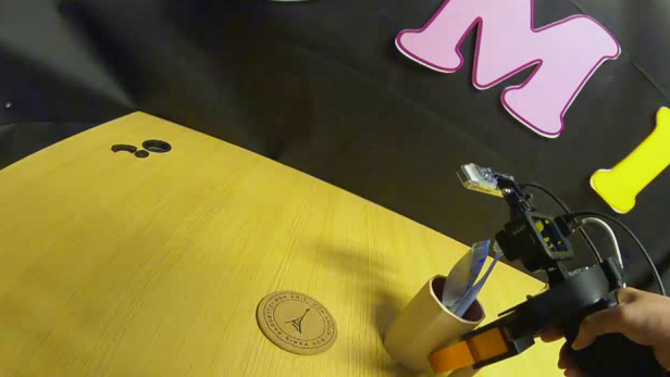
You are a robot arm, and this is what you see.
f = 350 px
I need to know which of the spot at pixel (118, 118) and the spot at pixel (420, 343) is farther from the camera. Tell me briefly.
Farther: the spot at pixel (118, 118)
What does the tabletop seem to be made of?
It seems to be made of wood or a wood-look laminate.
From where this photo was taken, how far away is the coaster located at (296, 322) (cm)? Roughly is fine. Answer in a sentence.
I'd say 33 centimeters.
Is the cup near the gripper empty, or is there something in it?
There's something in it.
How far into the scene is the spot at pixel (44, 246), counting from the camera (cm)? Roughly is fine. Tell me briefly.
Roughly 27 centimeters.
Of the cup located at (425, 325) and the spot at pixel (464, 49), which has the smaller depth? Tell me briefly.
Looks like the cup located at (425, 325).
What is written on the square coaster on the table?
The coaster is round, not square.
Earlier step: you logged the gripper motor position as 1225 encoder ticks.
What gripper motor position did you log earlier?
1225 encoder ticks
